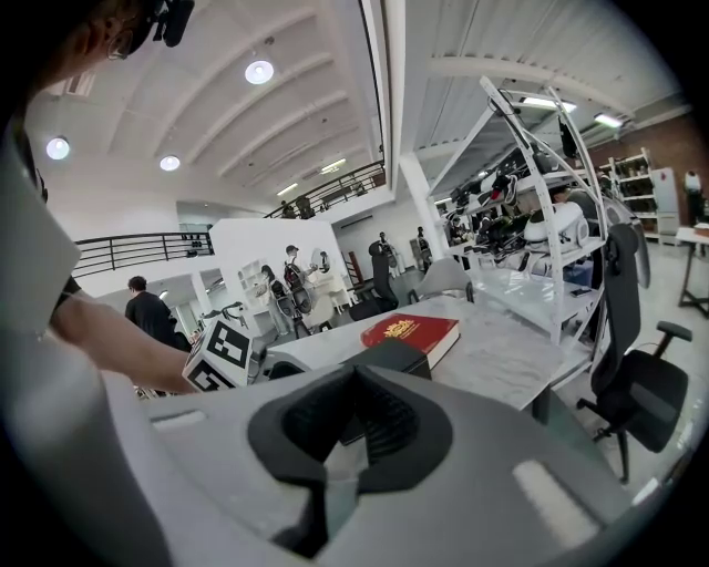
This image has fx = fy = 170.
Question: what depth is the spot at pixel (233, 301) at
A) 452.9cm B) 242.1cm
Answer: A

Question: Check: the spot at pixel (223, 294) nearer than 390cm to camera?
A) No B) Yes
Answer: A

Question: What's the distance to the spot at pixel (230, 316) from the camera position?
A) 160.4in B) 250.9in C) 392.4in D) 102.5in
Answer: A

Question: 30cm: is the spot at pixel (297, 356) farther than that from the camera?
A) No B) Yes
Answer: B

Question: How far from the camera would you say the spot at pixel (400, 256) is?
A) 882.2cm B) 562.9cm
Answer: B

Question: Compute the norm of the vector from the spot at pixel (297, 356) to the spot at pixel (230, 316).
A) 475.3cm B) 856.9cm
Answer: A

